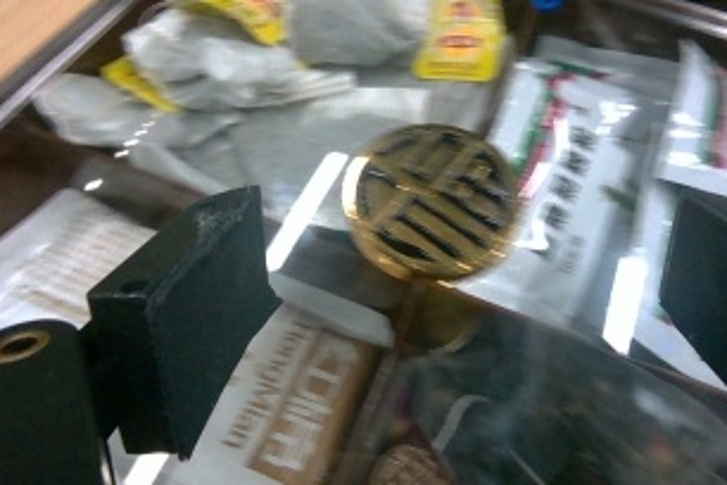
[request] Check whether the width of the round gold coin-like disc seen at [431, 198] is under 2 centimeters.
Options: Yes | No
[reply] No
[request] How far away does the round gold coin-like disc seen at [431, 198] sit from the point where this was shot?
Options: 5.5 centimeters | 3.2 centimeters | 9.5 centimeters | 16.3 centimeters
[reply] 9.5 centimeters
